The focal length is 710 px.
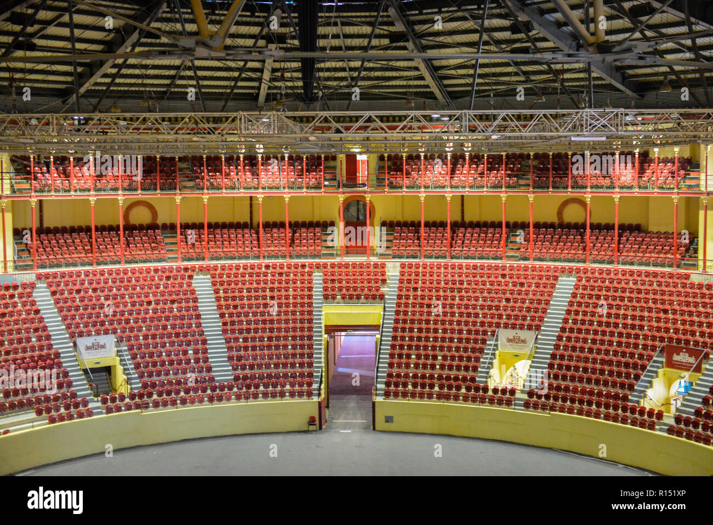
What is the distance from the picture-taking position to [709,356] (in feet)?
77.6

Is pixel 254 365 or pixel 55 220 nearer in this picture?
pixel 254 365

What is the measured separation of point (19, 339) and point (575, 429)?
19.5 metres

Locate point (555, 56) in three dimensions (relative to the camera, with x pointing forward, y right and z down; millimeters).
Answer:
(16859, 4702, -4864)

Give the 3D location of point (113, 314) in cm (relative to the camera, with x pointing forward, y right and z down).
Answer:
(2820, -958, 206)

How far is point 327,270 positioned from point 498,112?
40.6ft

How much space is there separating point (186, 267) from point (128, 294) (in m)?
3.55

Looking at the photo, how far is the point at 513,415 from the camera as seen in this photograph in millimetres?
24719

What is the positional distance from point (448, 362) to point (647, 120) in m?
12.0

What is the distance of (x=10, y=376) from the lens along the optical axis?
23609mm

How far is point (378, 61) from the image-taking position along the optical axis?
32188 millimetres

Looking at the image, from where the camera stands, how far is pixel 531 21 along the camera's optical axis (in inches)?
1010

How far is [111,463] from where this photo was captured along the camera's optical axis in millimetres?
22781

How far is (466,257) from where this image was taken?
33781mm

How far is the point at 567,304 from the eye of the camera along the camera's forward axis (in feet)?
95.2

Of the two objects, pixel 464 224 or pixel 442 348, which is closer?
pixel 442 348

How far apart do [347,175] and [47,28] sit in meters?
15.9

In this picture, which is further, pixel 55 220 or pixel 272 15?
pixel 55 220

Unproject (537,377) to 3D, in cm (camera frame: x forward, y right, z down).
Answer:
(2589, 655, 415)

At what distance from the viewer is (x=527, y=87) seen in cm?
3503

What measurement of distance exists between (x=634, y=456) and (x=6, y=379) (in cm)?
2019
